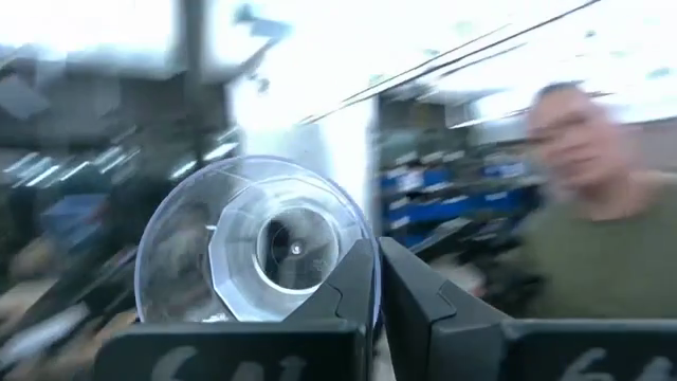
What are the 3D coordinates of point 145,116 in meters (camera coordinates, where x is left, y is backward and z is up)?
(2.185, -3.782, 0.854)

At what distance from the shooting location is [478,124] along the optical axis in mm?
4436

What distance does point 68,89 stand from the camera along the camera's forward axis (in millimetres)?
3442

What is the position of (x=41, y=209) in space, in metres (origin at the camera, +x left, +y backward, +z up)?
(2.718, -3.068, -0.138)

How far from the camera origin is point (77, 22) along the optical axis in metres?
3.31

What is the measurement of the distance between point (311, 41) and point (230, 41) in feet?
2.89

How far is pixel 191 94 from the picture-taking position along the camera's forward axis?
13.201ft

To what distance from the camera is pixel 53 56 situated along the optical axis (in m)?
3.36

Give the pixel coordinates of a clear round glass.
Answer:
[255, 242]

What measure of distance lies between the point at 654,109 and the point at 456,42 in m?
1.88

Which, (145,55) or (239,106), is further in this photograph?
(239,106)

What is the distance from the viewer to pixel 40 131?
3.29 m

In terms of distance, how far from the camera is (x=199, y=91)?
13.300 ft

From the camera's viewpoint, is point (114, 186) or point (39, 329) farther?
point (114, 186)

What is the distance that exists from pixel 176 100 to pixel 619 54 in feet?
15.03

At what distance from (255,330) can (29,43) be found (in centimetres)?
460.1

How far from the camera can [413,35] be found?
3.56 metres
